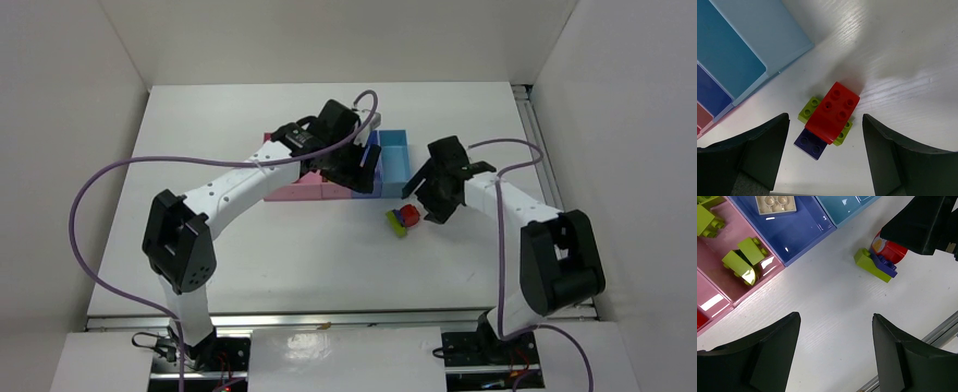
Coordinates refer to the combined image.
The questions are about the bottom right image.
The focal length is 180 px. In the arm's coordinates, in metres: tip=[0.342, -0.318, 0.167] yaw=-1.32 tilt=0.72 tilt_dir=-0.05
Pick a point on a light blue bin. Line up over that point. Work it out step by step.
Light blue bin: pixel (845, 201)
Where the gripper would land: (815, 289)
Gap right in the picture: about 0.048 m
Gap up in the picture: about 0.134 m
Picture right, in the arm's axes = (cos(yaw), sin(yaw)) = (cos(-1.32), sin(-1.32)) = (0.248, -0.969)
Picture up, in the arm's axes = (-sin(yaw), cos(yaw)) = (0.969, 0.248)
Move = gap right * picture right + gap up * picture up = 0.048 * (0.248, -0.969) + 0.134 * (0.969, 0.248) = (0.142, -0.013) m
New position = tip + move = (0.342, -0.318) + (0.142, -0.013) = (0.484, -0.331) m
Distance to move = sqrt(0.142^2 + (-0.013)^2) = 0.143 m
Lined up before moving (within 0.02 m)? 0.143 >= 0.02, so no
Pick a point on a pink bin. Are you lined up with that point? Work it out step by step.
Pink bin: pixel (710, 255)
Where the gripper would land: (815, 289)
Gap right in the picture: about -0.136 m
Gap up in the picture: about 0.052 m
Picture right, in the arm's axes = (cos(yaw), sin(yaw)) = (cos(-1.32), sin(-1.32)) = (0.248, -0.969)
Picture up, in the arm's axes = (-sin(yaw), cos(yaw)) = (0.969, 0.248)
Move = gap right * picture right + gap up * picture up = -0.136 * (0.248, -0.969) + 0.052 * (0.969, 0.248) = (0.017, 0.145) m
New position = tip + move = (0.342, -0.318) + (0.017, 0.145) = (0.359, -0.173) m
Distance to move = sqrt(0.017^2 + 0.145^2) = 0.146 m
Lined up (within 0.02 m)? 0.146 >= 0.02, so no
